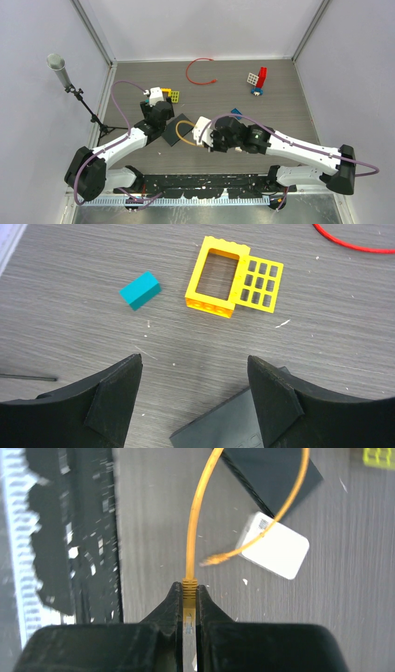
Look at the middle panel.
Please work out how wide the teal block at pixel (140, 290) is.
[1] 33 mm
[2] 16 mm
[1]
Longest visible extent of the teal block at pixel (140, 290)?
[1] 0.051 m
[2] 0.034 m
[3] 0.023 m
[1]
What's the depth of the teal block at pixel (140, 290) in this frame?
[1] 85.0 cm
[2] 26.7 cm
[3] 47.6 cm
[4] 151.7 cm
[2]
